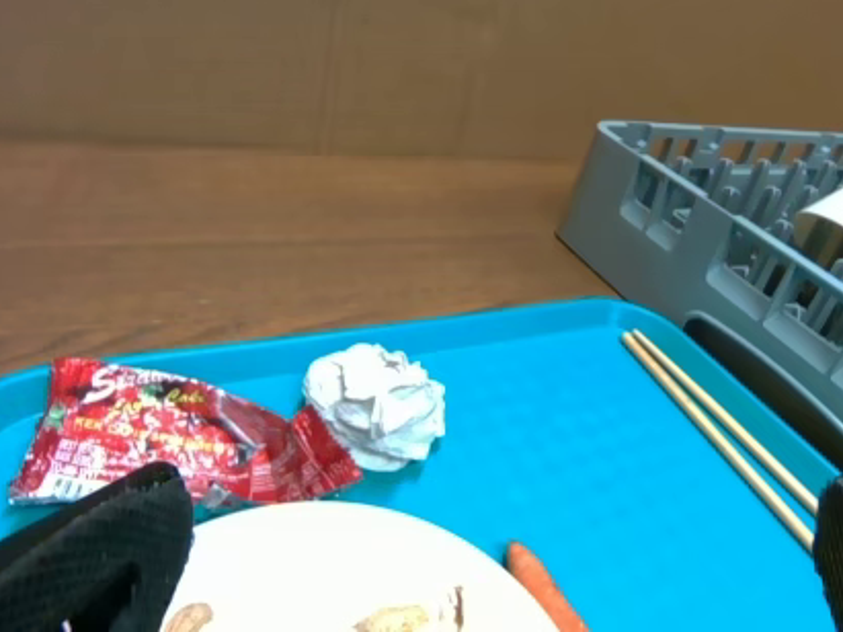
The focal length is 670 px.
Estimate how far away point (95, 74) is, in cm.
51.6
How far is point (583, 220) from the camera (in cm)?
55.9
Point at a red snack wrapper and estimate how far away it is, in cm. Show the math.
Location: (130, 417)
Edge pixels: (37, 429), (330, 435)
Apparent size = sqrt((330 - 37)^2 + (435 - 429)^2) = 293 px
Actual size: about 11.3 cm
Distance from the camera = focal length * actual size / apparent size = 670 * 11.3 / 293 = 25.8 cm
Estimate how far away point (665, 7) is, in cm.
70.5
